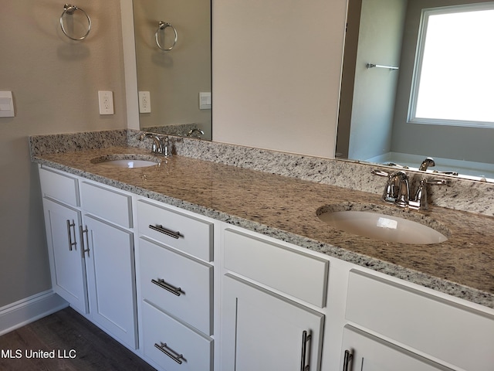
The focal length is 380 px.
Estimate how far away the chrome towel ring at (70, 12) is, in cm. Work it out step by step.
Edges: (75, 5), (75, 41)
Real size ≈ 18.2 cm
Apparent size = 41 − 5 = 36 px
Depth = focal length × real size ÷ apparent size = 380 × 18.2 ÷ 36 = 192.1 cm
